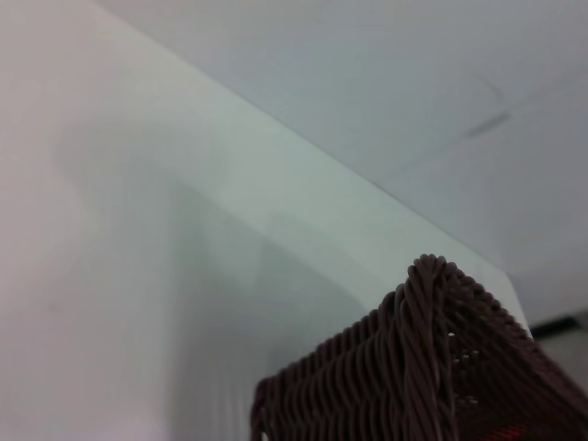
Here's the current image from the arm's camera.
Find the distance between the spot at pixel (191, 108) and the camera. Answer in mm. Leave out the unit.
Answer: 429
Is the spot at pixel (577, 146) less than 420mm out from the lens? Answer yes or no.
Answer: no
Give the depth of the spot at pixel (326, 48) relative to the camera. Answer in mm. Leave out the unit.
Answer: 467
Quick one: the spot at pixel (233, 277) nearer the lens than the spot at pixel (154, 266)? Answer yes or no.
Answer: no
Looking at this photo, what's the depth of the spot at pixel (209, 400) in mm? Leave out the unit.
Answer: 312
